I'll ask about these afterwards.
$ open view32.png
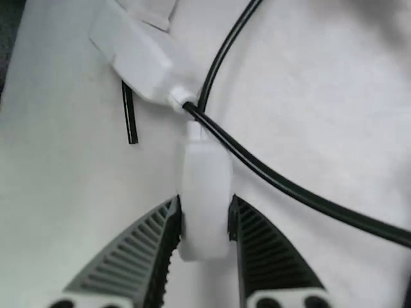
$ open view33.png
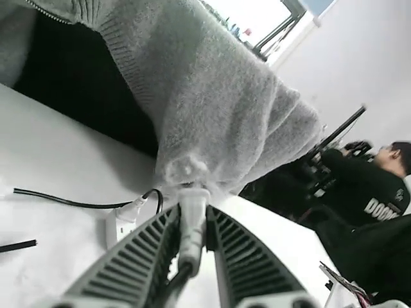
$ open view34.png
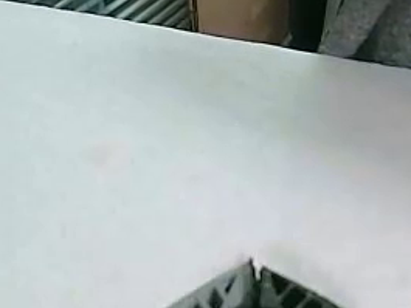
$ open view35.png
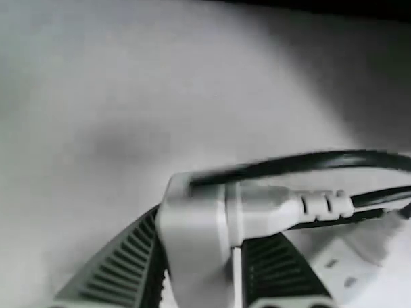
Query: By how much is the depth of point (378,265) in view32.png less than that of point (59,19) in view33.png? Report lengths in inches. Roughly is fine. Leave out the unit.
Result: 8
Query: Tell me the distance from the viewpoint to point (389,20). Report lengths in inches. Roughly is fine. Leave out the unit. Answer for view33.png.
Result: 89
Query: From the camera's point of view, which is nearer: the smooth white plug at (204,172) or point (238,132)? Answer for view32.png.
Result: smooth white plug at (204,172)
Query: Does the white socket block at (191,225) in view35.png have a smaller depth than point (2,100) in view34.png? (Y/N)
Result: Y
